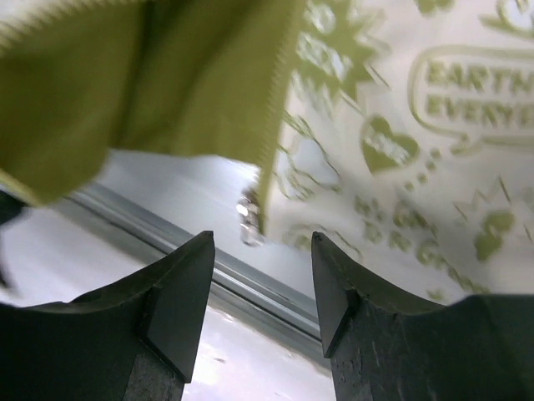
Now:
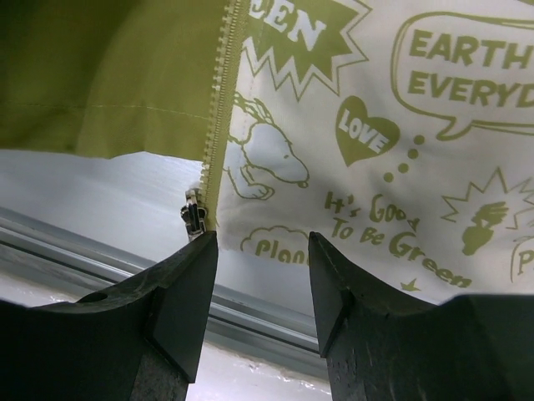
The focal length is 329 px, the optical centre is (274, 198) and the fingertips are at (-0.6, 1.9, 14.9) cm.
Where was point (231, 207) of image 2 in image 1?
[279, 205]
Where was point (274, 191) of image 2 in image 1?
[313, 194]
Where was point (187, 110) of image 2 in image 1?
[249, 125]
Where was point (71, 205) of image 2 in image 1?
[164, 196]
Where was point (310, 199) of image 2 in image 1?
[343, 202]
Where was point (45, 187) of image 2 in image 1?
[149, 181]
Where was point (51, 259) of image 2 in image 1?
[144, 240]
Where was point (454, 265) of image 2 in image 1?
[471, 272]
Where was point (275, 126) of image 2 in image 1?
[314, 139]
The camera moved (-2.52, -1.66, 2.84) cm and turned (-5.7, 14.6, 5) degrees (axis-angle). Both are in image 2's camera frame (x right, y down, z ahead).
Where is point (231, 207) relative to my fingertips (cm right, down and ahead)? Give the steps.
Same point in image 1: (279, 205)
Lens distortion: small
Without the rotation = (279, 205) rotated by (5.7, -14.6, -5) degrees = (193, 175)
Shift in x = 193 - 231 = -38 px
Pixels from centre = 193 - 274 = -81 px
Depth = (focal length · move right - pixels from centre · move ahead) / shift = (329 · (-2.52) - (-81) · 2.84) / (-38) = (-829.08 - (-230.04)) / (-38) = -599.04 / (-38) = 15.8 cm
Right of the camera = (x - centre x) · depth / focal length = (231 - 274) · 15.8 / 329 = -2.1 cm
Down from the camera = (y - centre y) · depth / focal length = (207 - 198) · 15.8 / 329 = 0.4 cm
From the fingertips = (right, down, depth) - fingertips = (-2.1, 0.4, 15.8) - (-0.6, 1.9, 14.9) = (-1.5, -1.5, 0.9) cm
Between the fingers? no
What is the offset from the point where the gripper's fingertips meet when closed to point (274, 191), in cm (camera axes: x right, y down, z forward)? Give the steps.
Same point in image 1: (313, 194)
Lens distortion: small
Without the rotation = (313, 194) rotated by (5.7, -14.6, -5) degrees = (227, 161)
Shift in x = 227 - 274 = -47 px
Pixels from centre = 227 - 274 = -47 px
Depth = (focal length · move right - pixels from centre · move ahead) / shift = (329 · (-2.52) - (-47) · 2.84) / (-47) = (-829.08 - (-133.48)) / (-47) = -695.6 / (-47) = 14.8 cm
Right of the camera = (x - centre x) · depth / focal length = (274 - 274) · 14.8 / 329 = 0.0 cm
Down from the camera = (y - centre y) · depth / focal length = (191 - 198) · 14.8 / 329 = -0.3 cm
From the fingertips = (right, down, depth) - fingertips = (0.0, -0.3, 14.8) - (-0.6, 1.9, 14.9) = (0.6, -2.2, -0.1) cm
Between the fingers? no
